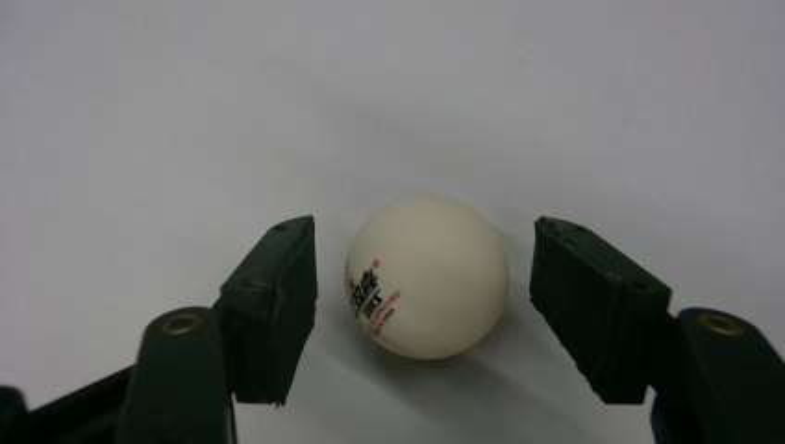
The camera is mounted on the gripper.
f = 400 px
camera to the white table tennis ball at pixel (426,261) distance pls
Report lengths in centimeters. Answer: 8.2 centimeters
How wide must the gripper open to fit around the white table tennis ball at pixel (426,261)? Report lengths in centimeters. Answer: 3.6 centimeters
